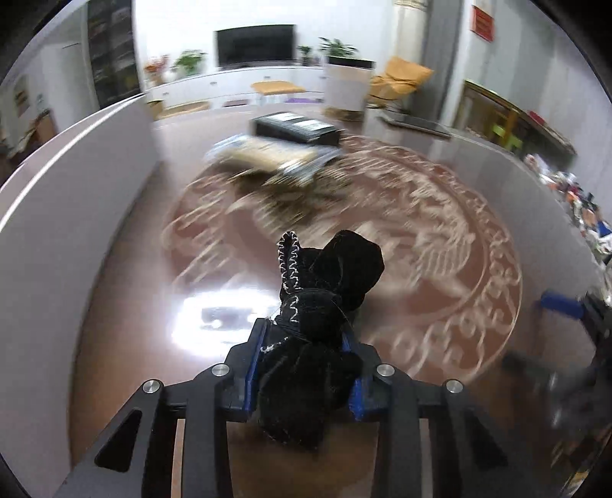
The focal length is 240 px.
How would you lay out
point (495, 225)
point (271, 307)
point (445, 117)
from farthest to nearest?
point (445, 117) → point (495, 225) → point (271, 307)

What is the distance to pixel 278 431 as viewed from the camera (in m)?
0.07

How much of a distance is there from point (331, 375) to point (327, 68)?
0.44 m

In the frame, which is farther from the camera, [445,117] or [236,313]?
[445,117]

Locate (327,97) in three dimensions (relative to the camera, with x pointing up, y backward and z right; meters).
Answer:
(0.299, -0.339, 0.049)

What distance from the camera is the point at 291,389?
7.7cm

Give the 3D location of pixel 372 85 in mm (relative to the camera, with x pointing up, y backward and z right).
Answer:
(1352, -1327, 545)

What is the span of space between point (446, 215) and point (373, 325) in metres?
0.15

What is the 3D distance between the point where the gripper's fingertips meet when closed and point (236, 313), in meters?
0.04

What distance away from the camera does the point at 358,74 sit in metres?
0.29

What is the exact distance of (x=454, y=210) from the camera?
0.21 meters

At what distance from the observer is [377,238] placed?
181mm

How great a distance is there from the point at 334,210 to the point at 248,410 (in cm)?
17.1

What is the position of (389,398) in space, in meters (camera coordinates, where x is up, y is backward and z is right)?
(-0.042, -0.063, 0.028)

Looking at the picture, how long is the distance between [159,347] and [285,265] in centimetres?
9.4

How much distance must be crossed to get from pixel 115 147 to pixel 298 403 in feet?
0.82

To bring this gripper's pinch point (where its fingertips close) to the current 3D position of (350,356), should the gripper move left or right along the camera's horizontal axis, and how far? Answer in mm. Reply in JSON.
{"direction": "right", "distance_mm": 20}

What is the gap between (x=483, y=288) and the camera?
0.15 meters

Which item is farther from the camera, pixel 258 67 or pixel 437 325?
pixel 258 67

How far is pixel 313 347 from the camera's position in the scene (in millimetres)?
87

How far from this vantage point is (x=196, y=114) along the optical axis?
391mm

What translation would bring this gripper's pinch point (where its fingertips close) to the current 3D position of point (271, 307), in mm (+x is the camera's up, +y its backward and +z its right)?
(9, -12, -17)

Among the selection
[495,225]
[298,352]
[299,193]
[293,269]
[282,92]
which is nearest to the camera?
[298,352]

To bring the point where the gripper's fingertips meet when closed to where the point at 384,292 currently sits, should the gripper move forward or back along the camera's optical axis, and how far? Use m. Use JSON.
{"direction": "forward", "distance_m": 0.021}

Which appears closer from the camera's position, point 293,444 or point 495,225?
point 293,444

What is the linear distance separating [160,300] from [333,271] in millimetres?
117

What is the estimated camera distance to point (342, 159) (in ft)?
0.85
